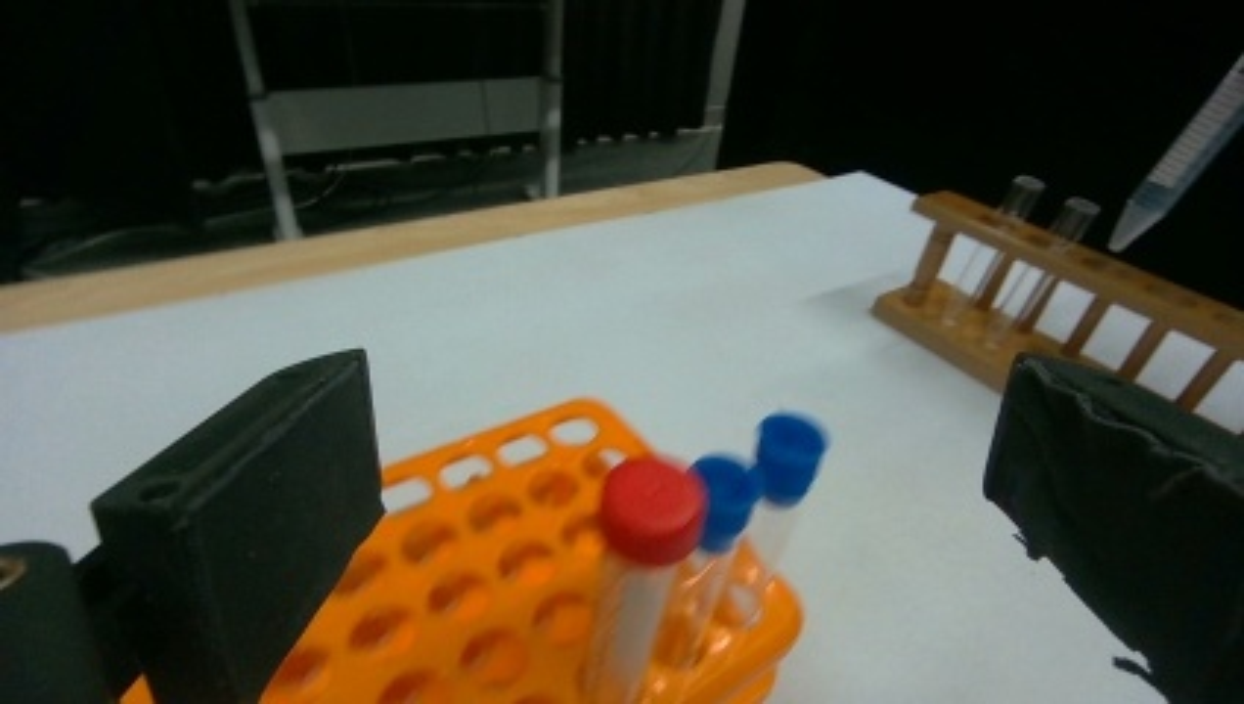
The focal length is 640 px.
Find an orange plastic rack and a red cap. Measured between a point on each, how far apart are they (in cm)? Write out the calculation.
Orange plastic rack: at (450, 623), depth ≈ 18.0 cm
Red cap: at (655, 503), depth ≈ 12.3 cm
Offset in the image plane ≈ 7.3 cm
Depth offset = 18.0 − 12.3 = 5.7 cm
Total distance = √(offset in the image plane² + depth offset²) = √(7.3² + 5.7²) = 9.3 cm
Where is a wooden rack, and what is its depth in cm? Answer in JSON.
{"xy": [1172, 306], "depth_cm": 29.9}
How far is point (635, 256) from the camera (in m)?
0.474
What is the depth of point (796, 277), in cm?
47.3
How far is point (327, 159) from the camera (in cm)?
201.8
